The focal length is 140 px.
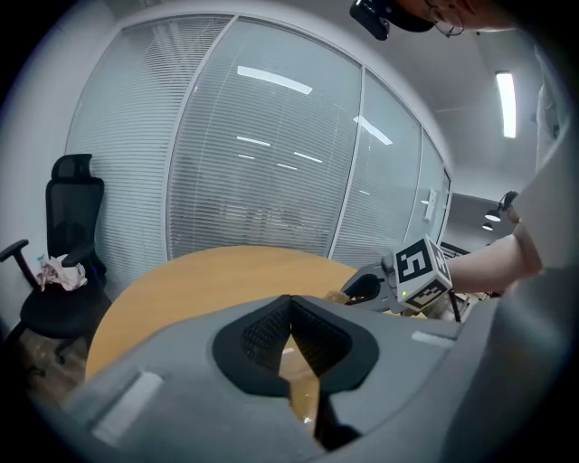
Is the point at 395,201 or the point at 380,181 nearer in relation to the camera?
the point at 380,181

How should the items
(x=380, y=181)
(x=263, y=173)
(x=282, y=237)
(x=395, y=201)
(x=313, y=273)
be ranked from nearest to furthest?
1. (x=313, y=273)
2. (x=263, y=173)
3. (x=282, y=237)
4. (x=380, y=181)
5. (x=395, y=201)

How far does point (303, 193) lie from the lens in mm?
832

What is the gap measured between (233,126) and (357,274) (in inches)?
33.83

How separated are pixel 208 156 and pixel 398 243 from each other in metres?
1.93

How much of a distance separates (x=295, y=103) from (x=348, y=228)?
941 mm

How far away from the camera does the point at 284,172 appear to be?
2.506 feet

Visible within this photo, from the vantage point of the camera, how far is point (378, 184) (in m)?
1.01

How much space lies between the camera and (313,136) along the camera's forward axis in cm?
75.4

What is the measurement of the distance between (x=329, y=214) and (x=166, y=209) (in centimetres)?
101.0

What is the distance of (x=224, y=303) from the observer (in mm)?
313

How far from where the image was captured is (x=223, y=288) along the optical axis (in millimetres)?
367

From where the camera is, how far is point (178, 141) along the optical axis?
534mm

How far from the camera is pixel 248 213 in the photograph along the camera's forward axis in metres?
0.76

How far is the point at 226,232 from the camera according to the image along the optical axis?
75.0 cm

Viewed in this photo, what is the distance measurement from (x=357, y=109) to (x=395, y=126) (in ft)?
1.76

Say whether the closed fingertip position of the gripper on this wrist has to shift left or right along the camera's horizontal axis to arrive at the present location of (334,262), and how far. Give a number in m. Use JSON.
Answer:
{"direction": "right", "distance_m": 0.254}

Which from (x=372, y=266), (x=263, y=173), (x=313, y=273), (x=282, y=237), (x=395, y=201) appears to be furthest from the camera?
(x=395, y=201)

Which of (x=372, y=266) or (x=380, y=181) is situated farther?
(x=380, y=181)

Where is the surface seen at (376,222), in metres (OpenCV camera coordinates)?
(0.790, -0.061, 1.104)

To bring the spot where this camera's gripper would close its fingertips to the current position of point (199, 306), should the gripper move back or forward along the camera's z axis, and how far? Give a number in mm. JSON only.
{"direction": "forward", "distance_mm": 168}

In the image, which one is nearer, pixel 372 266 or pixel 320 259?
pixel 372 266

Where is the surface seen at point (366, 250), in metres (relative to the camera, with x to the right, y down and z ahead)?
(0.720, 0.205, 1.154)

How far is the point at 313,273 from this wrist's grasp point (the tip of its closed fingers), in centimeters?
50.4

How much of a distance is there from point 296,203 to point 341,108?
771 mm

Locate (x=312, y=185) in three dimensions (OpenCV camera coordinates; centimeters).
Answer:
(15.0, -27.3, 83.8)

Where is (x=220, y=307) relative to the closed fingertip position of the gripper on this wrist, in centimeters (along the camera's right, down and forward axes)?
(-18.1, 14.5, 18.7)
